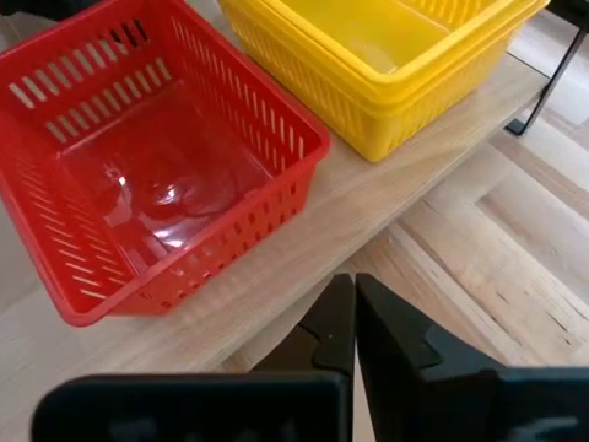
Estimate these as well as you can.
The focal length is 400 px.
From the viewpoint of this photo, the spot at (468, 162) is 10.2 inches away.
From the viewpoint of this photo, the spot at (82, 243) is 7.0 inches away.
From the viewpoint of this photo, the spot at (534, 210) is 9.3 inches away.
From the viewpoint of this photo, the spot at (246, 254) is 7.8 inches away.
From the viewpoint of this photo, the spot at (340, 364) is 2.4 inches away.
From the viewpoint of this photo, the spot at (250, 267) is 7.6 inches away.
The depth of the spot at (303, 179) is 6.5 inches.
